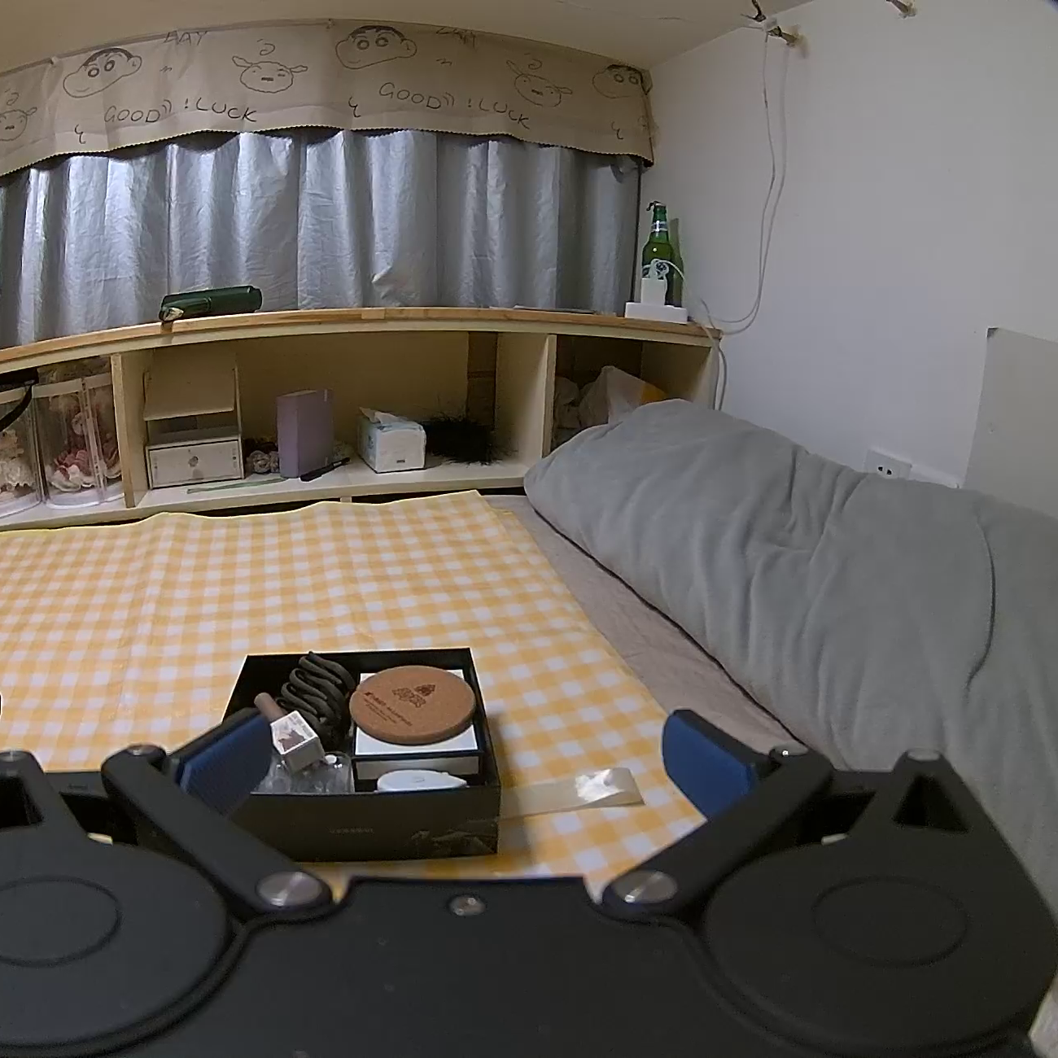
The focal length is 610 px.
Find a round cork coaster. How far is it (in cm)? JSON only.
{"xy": [411, 702], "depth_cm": 45.0}
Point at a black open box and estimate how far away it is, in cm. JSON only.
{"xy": [370, 827], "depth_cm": 35.4}
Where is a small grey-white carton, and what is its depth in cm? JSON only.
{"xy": [295, 739], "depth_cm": 40.4}
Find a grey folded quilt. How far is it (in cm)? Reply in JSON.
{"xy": [826, 570], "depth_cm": 55.5}
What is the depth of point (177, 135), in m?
0.835
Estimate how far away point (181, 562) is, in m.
0.734
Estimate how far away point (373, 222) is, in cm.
105.7
